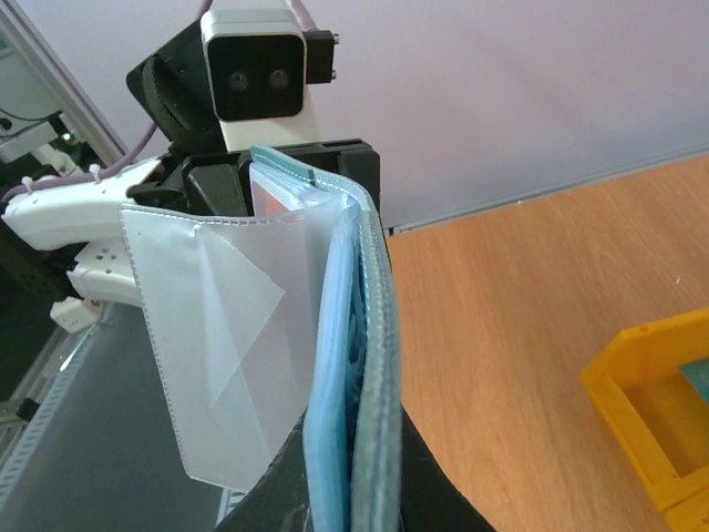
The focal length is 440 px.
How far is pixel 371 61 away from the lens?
1.933 feet

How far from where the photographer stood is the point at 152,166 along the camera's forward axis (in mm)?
351

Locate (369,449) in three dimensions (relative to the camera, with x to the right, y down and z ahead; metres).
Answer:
(0.003, 0.027, 0.064)

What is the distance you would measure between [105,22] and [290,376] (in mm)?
627

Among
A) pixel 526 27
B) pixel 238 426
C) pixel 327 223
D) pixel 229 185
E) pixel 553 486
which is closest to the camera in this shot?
pixel 327 223

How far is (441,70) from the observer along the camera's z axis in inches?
23.45

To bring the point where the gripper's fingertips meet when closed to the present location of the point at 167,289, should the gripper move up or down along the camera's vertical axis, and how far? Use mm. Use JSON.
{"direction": "up", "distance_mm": 26}

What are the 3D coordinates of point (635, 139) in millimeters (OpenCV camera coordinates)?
(433, -188, 657)

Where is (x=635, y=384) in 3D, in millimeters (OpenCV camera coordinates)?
(266, 113, 403)

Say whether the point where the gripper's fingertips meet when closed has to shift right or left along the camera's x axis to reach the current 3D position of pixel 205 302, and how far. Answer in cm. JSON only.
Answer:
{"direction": "left", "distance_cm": 4.1}

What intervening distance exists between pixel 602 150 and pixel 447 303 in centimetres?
36.6

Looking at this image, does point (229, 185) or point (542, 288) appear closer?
point (229, 185)

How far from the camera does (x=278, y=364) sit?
0.417 feet

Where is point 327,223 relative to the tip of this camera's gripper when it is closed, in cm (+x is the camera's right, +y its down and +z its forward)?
(-0.7, -4.4, 1.3)

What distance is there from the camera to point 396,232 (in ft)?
2.373

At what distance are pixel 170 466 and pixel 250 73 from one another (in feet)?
1.636

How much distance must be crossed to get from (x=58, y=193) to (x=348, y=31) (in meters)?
0.394

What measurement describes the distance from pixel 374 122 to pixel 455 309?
30.2cm

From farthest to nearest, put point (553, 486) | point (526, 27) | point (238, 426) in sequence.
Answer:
point (526, 27)
point (553, 486)
point (238, 426)

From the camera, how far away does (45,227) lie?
15.80 inches

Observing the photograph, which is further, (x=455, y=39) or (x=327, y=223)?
(x=455, y=39)

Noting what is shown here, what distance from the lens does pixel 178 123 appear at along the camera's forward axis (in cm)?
27.3

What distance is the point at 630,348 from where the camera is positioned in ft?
1.223

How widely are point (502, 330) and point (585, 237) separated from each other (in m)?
0.177

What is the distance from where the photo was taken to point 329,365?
7.4 cm

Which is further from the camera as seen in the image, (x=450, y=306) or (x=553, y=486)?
(x=450, y=306)

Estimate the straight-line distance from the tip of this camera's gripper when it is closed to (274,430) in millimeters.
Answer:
54
